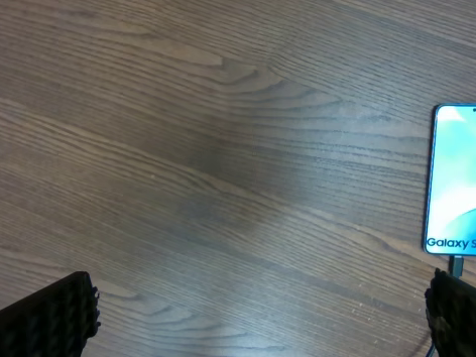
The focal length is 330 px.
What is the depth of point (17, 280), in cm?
39.0
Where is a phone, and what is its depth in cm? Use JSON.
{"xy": [472, 126], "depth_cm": 32.8}
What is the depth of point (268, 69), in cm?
34.3
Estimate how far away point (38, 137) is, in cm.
36.7
